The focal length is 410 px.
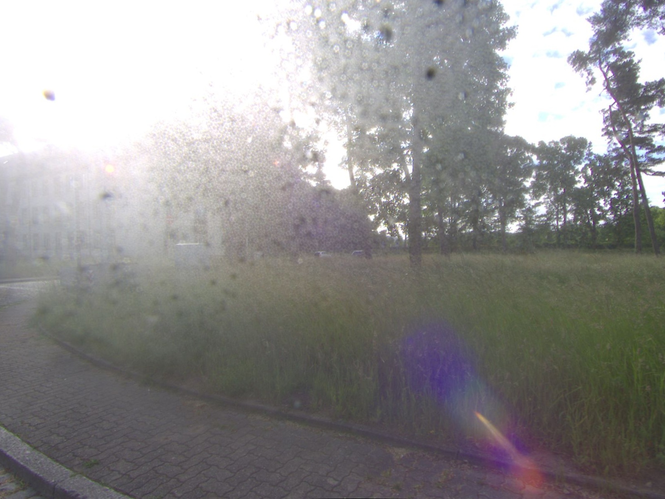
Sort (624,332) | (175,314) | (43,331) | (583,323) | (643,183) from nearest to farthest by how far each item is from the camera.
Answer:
(583,323)
(624,332)
(175,314)
(43,331)
(643,183)

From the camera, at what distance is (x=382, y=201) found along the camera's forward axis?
62.9 feet

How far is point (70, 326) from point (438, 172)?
1621 cm

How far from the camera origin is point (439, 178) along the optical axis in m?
22.2

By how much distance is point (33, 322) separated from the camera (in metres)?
8.74

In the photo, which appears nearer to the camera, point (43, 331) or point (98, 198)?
point (43, 331)

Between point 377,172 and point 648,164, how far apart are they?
40.7 meters

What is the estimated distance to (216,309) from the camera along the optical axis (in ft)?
18.2

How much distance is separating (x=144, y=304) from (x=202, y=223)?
50291 millimetres

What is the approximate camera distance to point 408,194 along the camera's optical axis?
21.2m

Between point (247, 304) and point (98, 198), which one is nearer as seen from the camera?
point (247, 304)

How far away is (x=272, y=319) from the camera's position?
187 inches

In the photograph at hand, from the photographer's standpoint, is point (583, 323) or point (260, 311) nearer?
point (583, 323)

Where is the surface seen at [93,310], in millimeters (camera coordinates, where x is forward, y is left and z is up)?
(7540, 4243, -1053)

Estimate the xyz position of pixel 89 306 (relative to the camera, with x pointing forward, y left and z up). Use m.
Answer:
(7.58, 4.33, -0.98)

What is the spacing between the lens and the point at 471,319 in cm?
386

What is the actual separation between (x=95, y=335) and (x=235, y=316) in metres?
2.49

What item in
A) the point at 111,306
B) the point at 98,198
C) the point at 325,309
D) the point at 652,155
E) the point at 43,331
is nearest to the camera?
the point at 325,309

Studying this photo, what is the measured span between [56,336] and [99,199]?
51.1m

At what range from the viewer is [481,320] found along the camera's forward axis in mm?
4065

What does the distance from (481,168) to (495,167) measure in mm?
600

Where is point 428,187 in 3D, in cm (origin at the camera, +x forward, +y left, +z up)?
(2074, -497, 306)

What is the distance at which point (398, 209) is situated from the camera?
21.3 m
